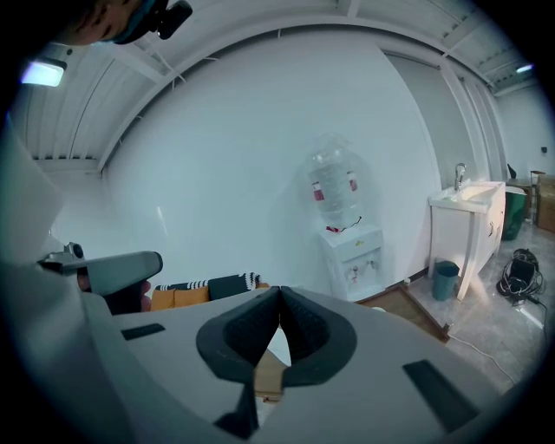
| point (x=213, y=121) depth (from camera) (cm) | 84.4 |
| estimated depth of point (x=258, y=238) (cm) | 99.0 |
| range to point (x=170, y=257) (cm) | 114.8 |
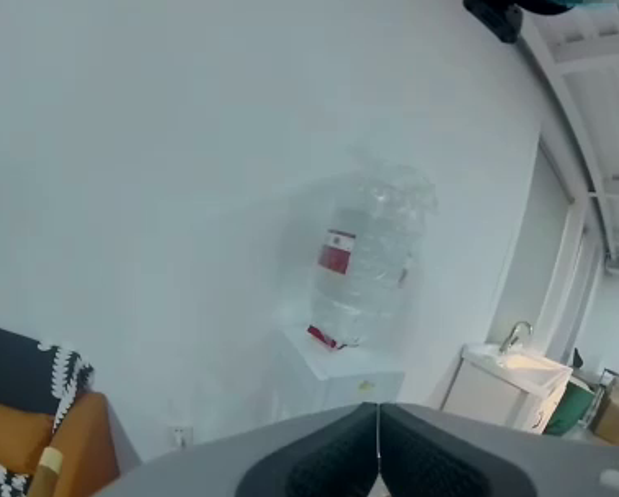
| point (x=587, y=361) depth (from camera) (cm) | 237.2 |
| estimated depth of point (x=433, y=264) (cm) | 97.4 |
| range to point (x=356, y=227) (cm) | 60.0 |
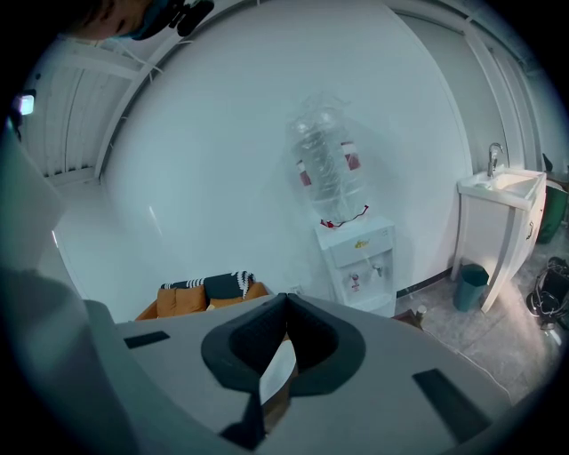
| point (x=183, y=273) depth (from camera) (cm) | 116.3 |
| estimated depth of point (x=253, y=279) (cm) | 100.2 |
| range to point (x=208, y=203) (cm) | 84.9 |
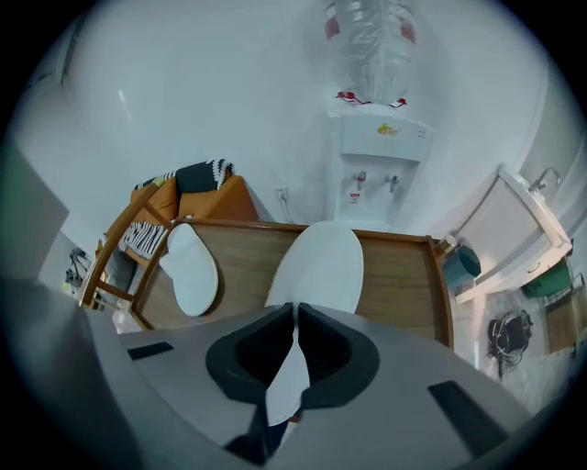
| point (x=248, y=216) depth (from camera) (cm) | 95.2 |
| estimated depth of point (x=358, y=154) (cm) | 33.0 |
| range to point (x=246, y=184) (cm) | 86.4 |
